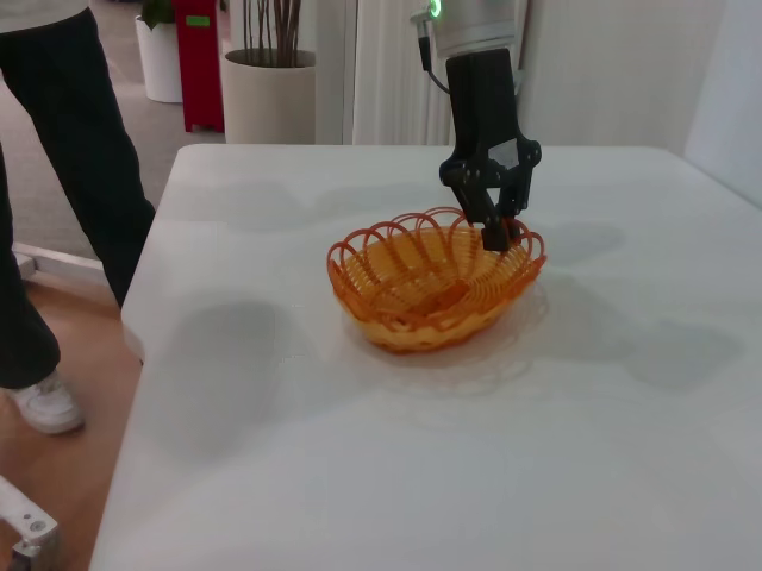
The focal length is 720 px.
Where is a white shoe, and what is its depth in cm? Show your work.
Pixel: (49, 407)
Endpoints: (34, 385), (62, 432)
Apparent span = sqrt((62 - 34)**2 + (432 - 385)**2) = 55 px
Real span ~ 11.5 cm
Depth = focal length * real span / apparent span = 720 * 11.5 / 55 = 150.5 cm
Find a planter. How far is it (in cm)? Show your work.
Pixel: (268, 101)
Endpoints: (223, 96), (314, 96)
Apparent span = 314 - 223 = 91 px
Real span ~ 30.5 cm
Depth = focal length * real span / apparent span = 720 * 30.5 / 91 = 241.3 cm
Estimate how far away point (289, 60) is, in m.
2.428
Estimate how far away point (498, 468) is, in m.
0.377
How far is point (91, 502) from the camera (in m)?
1.376
